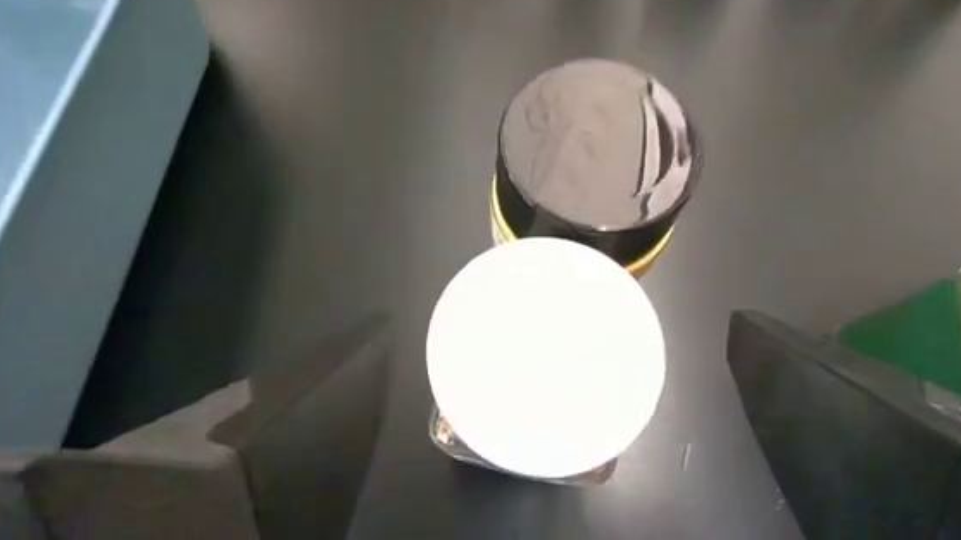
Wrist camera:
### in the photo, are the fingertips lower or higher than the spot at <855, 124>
lower

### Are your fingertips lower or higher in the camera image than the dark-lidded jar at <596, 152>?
lower

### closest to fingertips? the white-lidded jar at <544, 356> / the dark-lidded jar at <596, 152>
the white-lidded jar

